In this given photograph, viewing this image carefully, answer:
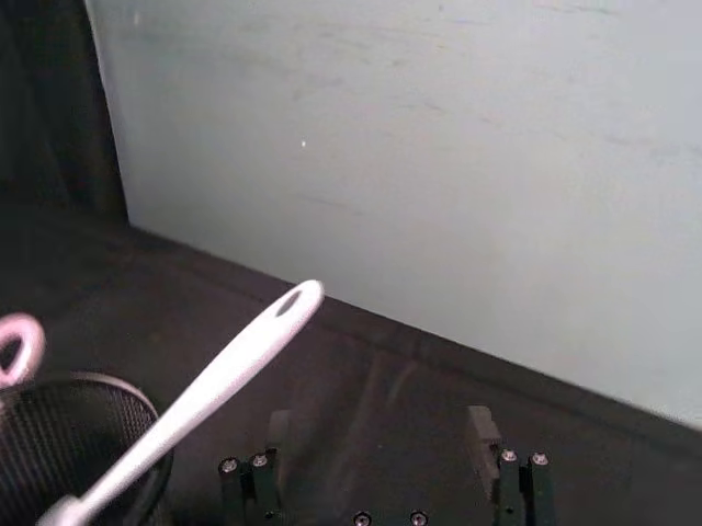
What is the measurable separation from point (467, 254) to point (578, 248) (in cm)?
15.5

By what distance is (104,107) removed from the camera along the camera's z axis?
79.6cm

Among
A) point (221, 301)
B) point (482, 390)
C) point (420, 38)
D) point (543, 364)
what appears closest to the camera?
point (482, 390)

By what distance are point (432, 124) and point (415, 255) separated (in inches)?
8.33

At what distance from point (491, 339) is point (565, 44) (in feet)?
1.464

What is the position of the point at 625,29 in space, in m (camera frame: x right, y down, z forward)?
(0.307, -0.262, 0.478)

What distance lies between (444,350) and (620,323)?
41.9 cm

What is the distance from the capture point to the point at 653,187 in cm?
53.5

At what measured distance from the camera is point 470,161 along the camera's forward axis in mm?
608

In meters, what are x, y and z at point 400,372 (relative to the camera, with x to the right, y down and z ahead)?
(0.039, 0.085, 0.337)

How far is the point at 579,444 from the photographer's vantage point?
294mm

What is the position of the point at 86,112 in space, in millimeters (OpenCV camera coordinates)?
(-479, -275, 777)

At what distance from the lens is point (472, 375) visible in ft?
1.111

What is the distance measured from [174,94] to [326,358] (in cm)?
62.7

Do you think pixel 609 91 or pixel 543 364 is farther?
pixel 543 364

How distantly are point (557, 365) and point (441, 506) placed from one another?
52.6 cm

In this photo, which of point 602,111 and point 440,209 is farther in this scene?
point 440,209

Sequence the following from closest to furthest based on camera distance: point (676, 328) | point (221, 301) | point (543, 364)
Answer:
point (221, 301) < point (676, 328) < point (543, 364)

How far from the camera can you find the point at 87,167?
0.824m

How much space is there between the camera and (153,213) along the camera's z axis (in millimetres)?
911

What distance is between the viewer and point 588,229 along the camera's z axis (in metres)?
0.588

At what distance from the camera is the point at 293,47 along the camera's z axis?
2.077 ft
